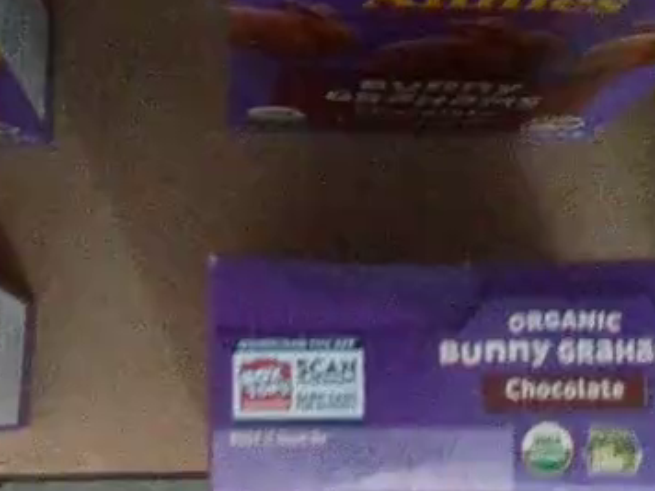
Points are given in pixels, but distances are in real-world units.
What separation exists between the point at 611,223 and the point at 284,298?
25.1 cm

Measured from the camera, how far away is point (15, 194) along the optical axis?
0.41 meters

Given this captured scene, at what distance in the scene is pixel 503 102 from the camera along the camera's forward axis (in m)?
0.38

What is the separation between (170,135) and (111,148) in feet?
0.08

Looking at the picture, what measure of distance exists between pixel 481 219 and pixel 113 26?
6.34 inches

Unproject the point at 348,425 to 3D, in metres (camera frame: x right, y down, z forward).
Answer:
(0.004, 0.034, 0.210)

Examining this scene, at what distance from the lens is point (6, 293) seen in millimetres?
352

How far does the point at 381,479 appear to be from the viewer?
0.691 ft

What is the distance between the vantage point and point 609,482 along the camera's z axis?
21.4 cm

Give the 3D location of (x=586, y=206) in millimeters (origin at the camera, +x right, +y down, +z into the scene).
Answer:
(99, -15, 434)

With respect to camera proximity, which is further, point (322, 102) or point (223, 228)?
point (223, 228)

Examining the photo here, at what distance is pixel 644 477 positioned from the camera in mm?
215

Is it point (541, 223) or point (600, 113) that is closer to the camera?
point (600, 113)

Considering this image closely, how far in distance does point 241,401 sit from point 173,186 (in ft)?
0.72

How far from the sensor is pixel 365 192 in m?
0.43

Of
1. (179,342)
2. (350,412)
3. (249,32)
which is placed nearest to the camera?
(350,412)

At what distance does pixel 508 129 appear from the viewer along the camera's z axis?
41.9 centimetres

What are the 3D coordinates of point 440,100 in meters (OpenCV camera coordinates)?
(0.038, -0.049, 0.378)

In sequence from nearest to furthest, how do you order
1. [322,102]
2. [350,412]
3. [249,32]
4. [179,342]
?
1. [350,412]
2. [249,32]
3. [322,102]
4. [179,342]

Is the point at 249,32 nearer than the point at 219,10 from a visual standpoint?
Yes

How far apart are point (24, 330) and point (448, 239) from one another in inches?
6.35

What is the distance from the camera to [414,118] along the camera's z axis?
0.40 meters

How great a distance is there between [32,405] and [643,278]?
25.3cm
